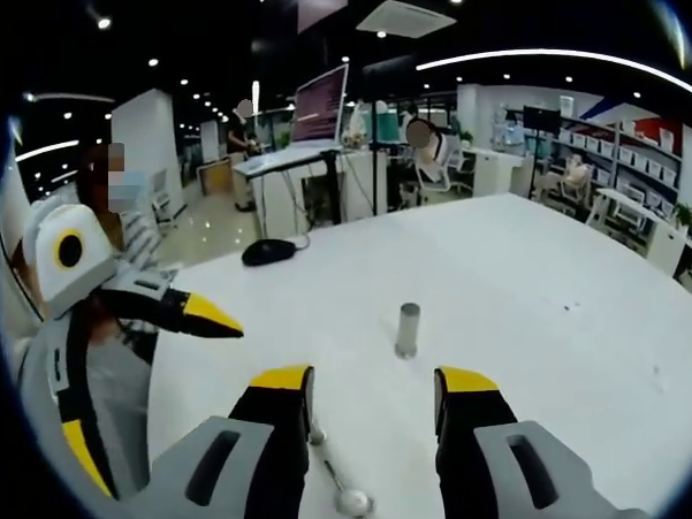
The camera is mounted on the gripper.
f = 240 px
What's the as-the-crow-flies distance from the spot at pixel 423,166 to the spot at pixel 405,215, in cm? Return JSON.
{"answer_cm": 172.6}
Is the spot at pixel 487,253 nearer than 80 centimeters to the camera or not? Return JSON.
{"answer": true}
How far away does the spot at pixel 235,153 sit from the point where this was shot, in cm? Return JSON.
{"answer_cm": 315.1}
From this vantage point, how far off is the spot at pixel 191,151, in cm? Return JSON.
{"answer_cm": 403.4}
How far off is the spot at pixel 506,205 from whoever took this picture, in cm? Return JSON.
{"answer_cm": 68.8}
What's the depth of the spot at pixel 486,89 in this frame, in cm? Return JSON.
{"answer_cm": 398.8}
